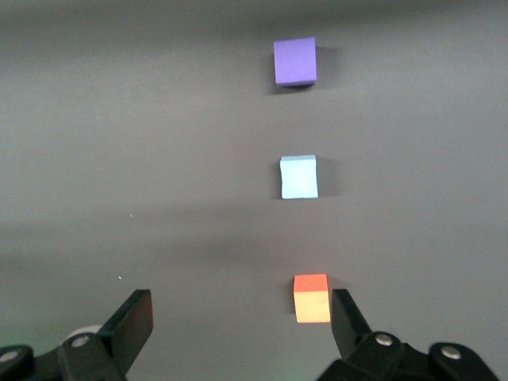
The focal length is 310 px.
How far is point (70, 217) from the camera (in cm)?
65.1
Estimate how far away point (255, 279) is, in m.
0.62
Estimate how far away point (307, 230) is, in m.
0.58
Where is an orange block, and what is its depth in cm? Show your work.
Position in the image: (311, 298)
Endpoints: (310, 274), (312, 322)
Apparent size = sqrt((312 - 310)^2 + (322 - 274)^2) = 48 px
Real size ≈ 8.6 cm
Depth = focal length * real size / apparent size = 310 * 8.6 / 48 = 55.5 cm
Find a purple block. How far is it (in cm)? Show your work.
Position in the image: (294, 61)
Endpoints: (273, 63), (316, 61)
Apparent size = sqrt((316 - 273)^2 + (63 - 61)^2) = 43 px
Real size ≈ 6.4 cm
Depth = focal length * real size / apparent size = 310 * 6.4 / 43 = 46.1 cm
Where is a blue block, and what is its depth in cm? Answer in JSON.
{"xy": [299, 177], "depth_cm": 49.6}
